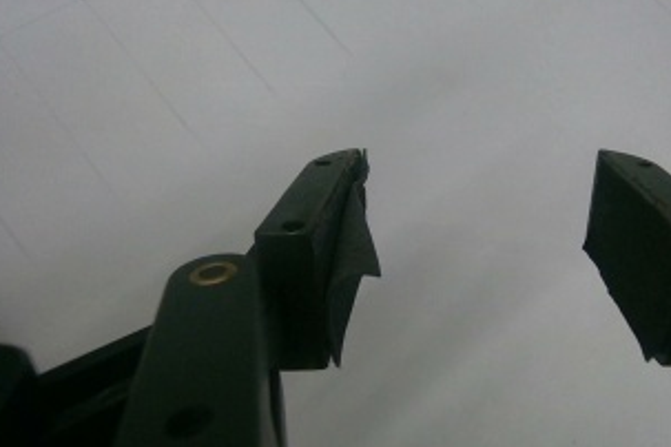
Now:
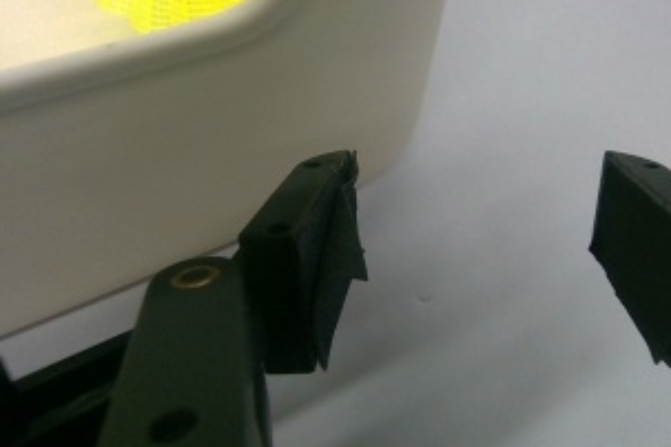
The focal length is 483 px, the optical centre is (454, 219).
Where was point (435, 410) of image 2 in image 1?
out of view
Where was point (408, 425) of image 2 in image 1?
out of view
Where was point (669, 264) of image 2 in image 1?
on the gripper
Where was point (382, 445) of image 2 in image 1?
out of view
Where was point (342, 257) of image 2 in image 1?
on the gripper
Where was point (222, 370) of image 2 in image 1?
on the gripper
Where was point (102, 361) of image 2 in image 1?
on the gripper
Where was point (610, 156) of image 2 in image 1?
on the gripper
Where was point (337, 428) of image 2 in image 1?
out of view
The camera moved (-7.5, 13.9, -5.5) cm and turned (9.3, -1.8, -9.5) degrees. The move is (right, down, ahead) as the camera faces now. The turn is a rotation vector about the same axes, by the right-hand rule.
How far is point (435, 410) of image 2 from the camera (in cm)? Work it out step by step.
Match in image 1: out of view, so can't triangulate
Depth ~ 13.3 cm
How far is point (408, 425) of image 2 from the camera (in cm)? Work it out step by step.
Match in image 1: out of view, so can't triangulate
Depth ~ 13.0 cm
